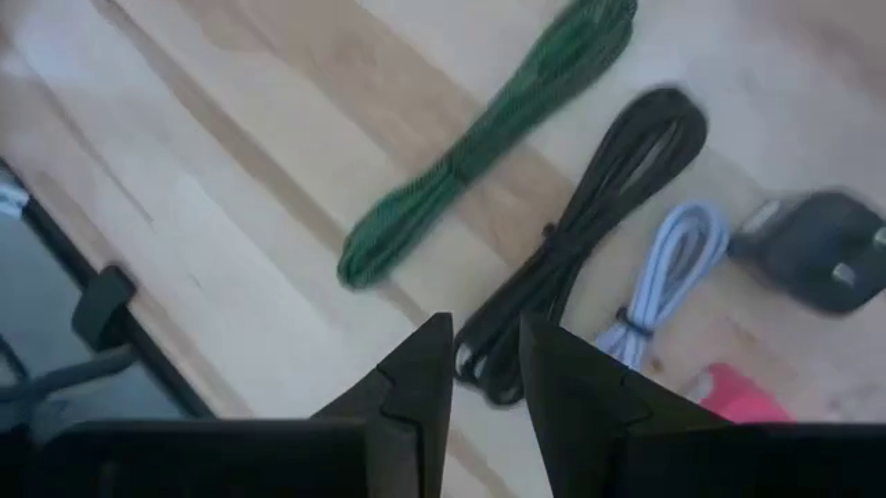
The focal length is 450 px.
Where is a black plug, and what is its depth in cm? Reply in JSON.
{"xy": [824, 249], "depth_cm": 13.4}
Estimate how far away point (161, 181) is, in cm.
26.7
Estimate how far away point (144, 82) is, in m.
0.27
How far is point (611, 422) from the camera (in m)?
0.06
